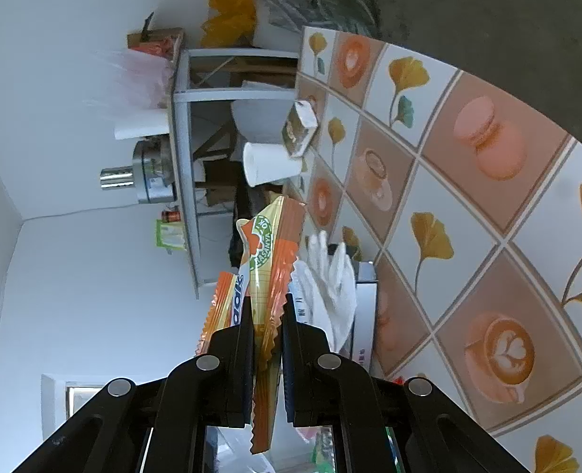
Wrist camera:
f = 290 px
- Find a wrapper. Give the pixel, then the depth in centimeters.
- 269,251, 12.3 centimeters
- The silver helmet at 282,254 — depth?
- I don't see the silver helmet anywhere in the frame.
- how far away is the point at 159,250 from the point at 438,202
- 237.5 centimeters.
